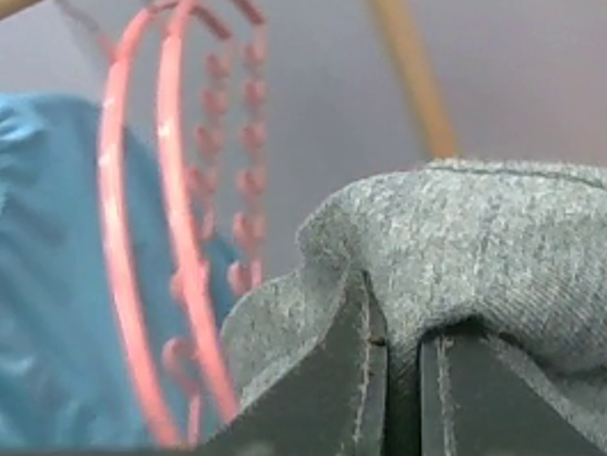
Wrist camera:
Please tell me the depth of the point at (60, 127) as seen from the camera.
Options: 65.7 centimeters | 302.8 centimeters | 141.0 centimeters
65.7 centimeters
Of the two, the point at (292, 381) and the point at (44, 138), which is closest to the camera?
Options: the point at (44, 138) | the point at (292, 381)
the point at (292, 381)
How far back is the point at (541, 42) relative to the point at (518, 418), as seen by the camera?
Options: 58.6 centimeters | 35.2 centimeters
58.6 centimeters
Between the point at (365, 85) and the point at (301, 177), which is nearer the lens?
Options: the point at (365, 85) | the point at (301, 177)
the point at (365, 85)
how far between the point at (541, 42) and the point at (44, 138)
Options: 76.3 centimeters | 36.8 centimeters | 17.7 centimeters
36.8 centimeters
